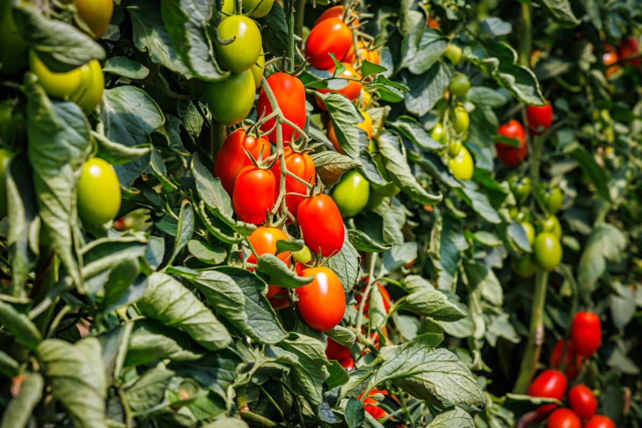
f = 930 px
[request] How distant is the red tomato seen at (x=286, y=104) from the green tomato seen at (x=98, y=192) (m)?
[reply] The distance from the green tomato seen at (x=98, y=192) to the red tomato seen at (x=286, y=104) is 0.288 m.
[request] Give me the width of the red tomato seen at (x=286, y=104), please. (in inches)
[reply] To fit around the red tomato seen at (x=286, y=104), the fingers should spread 2.1 in.
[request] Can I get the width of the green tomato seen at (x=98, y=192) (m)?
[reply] A grasp on the green tomato seen at (x=98, y=192) requires a jaw opening of about 0.037 m.
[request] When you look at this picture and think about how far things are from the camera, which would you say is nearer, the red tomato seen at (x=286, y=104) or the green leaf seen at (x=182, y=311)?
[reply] Checking the red tomato seen at (x=286, y=104) against the green leaf seen at (x=182, y=311), the one with less depth is the green leaf.
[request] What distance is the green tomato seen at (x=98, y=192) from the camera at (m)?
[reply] The green tomato seen at (x=98, y=192) appears at a camera distance of 0.792 m.
